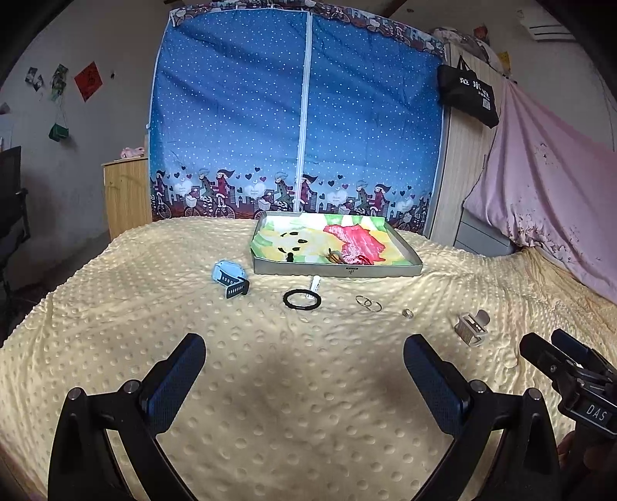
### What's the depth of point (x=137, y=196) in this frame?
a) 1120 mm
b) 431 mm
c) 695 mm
a

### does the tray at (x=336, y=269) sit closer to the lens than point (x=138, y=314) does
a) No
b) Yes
a

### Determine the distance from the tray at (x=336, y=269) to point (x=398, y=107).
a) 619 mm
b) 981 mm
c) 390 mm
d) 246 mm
b

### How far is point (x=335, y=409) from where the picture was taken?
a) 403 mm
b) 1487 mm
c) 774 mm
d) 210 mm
d

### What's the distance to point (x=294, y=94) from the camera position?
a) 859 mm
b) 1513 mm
a

